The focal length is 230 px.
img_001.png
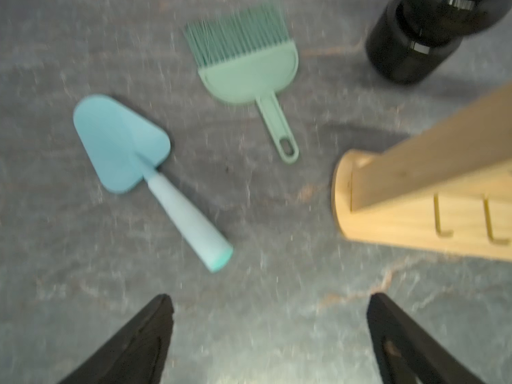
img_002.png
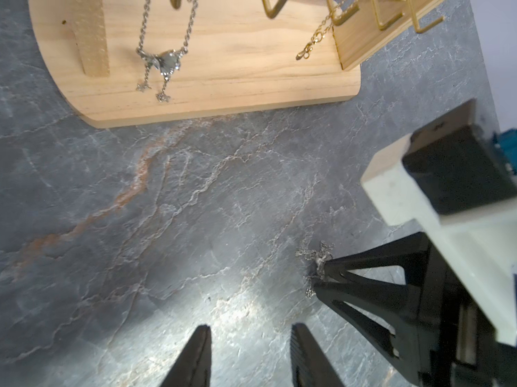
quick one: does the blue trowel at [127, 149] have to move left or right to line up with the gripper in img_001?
right
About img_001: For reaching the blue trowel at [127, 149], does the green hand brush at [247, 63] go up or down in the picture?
down
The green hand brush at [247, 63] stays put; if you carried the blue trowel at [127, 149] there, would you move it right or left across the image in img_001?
right
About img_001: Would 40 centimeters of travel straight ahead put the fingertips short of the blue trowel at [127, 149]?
Nope.
